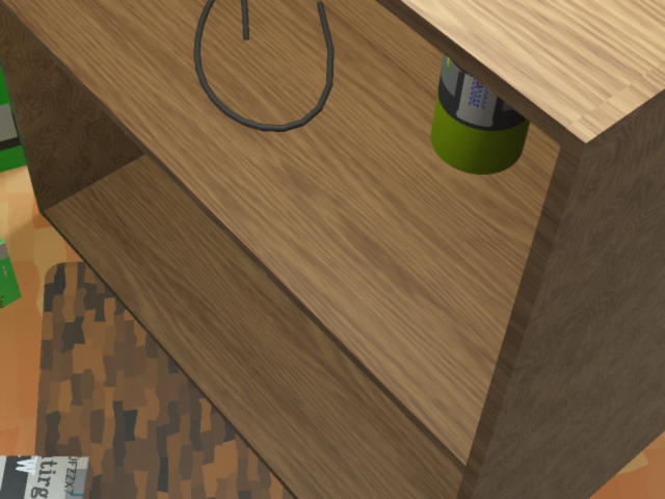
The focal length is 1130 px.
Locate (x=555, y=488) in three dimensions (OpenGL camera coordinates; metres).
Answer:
(0.147, -0.157, -0.744)

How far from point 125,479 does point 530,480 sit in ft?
1.095

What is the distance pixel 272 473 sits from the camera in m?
0.866

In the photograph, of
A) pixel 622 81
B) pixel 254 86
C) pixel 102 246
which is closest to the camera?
pixel 622 81

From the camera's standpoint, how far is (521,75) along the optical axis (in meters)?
0.400

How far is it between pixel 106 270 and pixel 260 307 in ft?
0.449

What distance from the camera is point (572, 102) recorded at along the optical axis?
0.393 meters

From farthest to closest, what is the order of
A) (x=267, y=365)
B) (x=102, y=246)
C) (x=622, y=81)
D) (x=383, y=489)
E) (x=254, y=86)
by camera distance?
(x=102, y=246)
(x=267, y=365)
(x=383, y=489)
(x=254, y=86)
(x=622, y=81)

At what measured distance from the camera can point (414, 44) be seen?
2.559 feet

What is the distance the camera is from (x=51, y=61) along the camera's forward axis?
89.1 cm

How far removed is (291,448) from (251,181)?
0.857ft

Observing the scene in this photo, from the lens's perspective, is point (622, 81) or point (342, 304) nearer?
point (622, 81)

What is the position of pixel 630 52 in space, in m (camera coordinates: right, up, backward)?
(0.108, 0.071, -0.409)

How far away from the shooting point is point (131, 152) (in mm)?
1032

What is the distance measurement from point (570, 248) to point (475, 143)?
0.254 meters

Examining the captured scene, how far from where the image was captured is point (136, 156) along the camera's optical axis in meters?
1.041

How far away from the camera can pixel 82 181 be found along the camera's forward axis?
39.83 inches

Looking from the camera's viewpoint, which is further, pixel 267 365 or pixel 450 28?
pixel 267 365

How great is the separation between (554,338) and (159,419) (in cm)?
45.9

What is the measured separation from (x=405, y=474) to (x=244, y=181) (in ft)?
0.953

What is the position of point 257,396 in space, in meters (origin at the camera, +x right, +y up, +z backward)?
(-0.060, -0.117, -0.898)

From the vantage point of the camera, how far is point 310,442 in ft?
2.871
